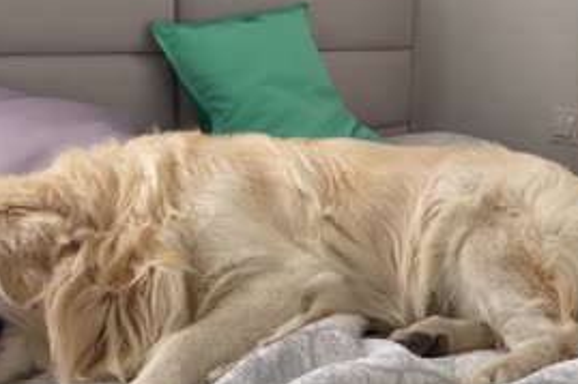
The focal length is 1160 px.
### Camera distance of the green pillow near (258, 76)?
2.13 meters

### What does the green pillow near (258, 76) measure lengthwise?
0.46 meters

